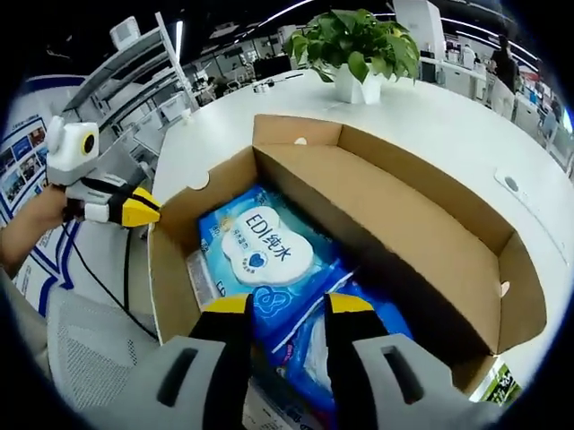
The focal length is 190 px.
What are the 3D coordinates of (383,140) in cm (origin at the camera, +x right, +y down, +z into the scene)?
(12.9, -9.7, 22.0)

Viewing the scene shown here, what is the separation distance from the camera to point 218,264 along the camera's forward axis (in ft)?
0.594

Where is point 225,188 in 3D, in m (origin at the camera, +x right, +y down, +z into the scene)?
(-0.076, -0.028, 0.221)

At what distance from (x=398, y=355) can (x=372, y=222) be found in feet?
0.270

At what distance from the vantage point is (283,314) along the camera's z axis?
127 mm

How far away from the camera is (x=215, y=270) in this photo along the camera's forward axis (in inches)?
7.02

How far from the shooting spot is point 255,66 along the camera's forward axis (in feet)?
7.069

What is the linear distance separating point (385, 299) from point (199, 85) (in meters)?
6.384

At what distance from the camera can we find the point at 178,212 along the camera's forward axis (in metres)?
0.201

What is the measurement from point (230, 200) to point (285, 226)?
88 mm

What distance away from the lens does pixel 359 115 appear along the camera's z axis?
399mm

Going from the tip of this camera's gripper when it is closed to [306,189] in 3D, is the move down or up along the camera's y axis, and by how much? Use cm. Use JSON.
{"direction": "up", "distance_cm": 7.3}

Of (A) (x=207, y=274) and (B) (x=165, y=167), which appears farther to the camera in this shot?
(B) (x=165, y=167)

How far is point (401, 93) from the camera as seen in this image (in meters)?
0.472

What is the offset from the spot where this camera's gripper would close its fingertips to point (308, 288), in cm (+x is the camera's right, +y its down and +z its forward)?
(0.4, 0.4, 1.0)

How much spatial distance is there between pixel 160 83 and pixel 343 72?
2290 mm

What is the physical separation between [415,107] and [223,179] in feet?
1.742

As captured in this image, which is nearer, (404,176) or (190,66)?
(404,176)

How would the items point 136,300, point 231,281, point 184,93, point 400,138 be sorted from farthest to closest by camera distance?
point 184,93, point 136,300, point 400,138, point 231,281

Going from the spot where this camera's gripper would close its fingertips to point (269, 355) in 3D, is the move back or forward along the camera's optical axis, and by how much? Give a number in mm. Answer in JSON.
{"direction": "back", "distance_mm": 18}

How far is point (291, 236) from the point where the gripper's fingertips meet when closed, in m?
0.061

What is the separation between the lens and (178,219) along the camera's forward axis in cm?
20.5

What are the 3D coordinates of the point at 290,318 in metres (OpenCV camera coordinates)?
(0.002, 0.079, 0.124)

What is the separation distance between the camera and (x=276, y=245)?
17.4 centimetres

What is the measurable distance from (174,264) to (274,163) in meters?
0.153

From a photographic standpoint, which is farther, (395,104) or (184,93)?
(184,93)

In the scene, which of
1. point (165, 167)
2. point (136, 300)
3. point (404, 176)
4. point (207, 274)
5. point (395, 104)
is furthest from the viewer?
point (136, 300)
